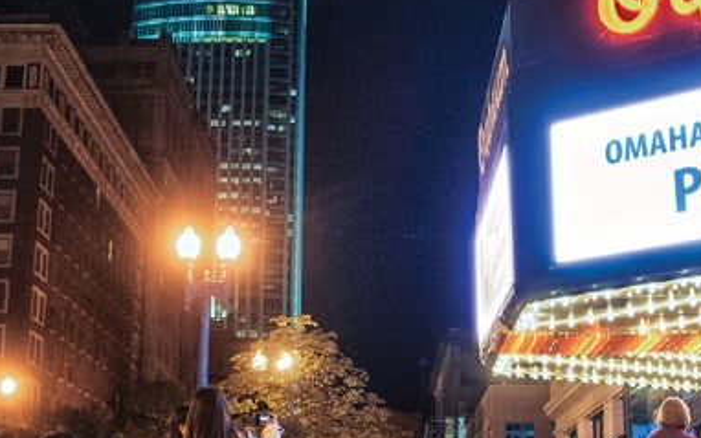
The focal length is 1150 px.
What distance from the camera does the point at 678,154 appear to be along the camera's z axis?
13.8 metres

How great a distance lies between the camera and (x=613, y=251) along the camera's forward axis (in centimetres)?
1412

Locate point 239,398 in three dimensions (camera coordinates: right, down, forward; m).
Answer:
(-4.04, 6.65, 43.38)

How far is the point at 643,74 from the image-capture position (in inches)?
561

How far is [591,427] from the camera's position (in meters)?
49.0

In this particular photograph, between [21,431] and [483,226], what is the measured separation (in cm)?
6562

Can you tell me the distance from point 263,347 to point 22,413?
4713cm

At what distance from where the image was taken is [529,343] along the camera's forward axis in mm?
19027

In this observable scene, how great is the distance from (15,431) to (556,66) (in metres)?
67.8

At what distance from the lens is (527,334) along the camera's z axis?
18.2 metres

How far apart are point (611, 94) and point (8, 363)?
7131cm

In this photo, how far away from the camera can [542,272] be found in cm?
1471

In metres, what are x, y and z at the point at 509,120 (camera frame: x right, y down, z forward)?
(2.16, -1.35, 15.51)

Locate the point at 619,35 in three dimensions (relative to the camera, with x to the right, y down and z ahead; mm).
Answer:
(3543, -2418, 14915)

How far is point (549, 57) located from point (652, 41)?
5.07ft

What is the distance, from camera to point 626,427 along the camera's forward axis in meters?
39.3

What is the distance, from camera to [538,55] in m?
15.7
